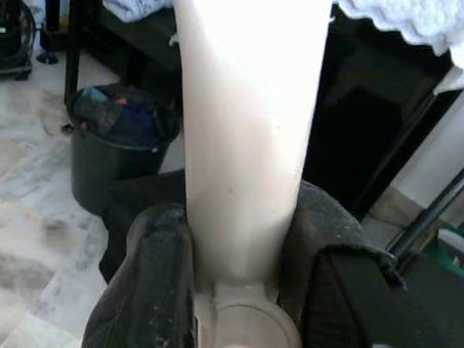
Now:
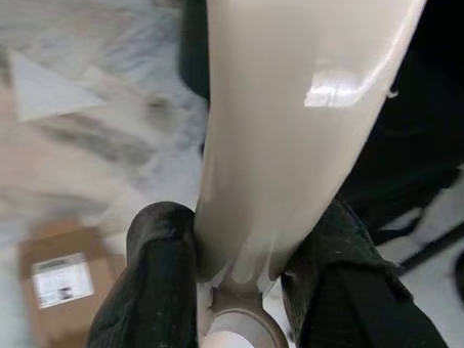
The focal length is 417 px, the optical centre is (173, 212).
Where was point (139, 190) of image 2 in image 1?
[39, 316]
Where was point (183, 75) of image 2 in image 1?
[78, 197]
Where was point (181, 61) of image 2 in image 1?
[75, 185]
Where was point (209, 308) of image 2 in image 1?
on the gripper
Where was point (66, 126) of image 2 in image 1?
out of view
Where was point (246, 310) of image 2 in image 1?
on the gripper
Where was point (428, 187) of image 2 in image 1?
hidden
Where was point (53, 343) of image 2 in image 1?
out of view
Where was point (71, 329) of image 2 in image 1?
out of view
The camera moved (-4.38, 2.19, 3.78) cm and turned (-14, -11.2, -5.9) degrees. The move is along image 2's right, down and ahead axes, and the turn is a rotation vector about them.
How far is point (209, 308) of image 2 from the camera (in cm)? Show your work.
In image 1: it moves with the camera, so can't triangulate
Depth by eye ~ 8.7 cm
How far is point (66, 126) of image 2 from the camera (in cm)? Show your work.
In image 1: out of view, so can't triangulate
Depth by eye ~ 97.0 cm
